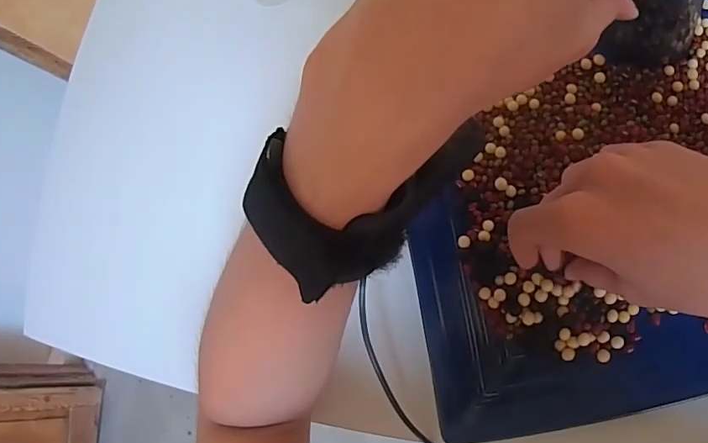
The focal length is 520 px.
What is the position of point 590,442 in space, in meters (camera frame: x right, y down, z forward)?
(0.128, 0.124, 0.247)

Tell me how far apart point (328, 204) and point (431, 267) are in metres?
0.146

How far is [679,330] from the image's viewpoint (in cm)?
23.6

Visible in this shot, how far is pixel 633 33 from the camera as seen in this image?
25.7 centimetres

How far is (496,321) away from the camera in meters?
0.280

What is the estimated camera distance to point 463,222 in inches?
11.76

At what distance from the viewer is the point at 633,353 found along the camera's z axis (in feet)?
0.799

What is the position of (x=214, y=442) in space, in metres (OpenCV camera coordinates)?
(-0.084, 0.124, 0.270)

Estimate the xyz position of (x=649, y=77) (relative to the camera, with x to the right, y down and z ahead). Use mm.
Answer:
(176, -91, 268)

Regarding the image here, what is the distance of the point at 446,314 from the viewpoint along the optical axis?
0.289 meters

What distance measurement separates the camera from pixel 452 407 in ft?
0.915

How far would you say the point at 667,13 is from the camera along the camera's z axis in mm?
243

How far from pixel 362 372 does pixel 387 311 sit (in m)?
0.043

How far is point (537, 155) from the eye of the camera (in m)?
0.291

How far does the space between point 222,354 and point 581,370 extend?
19.4cm
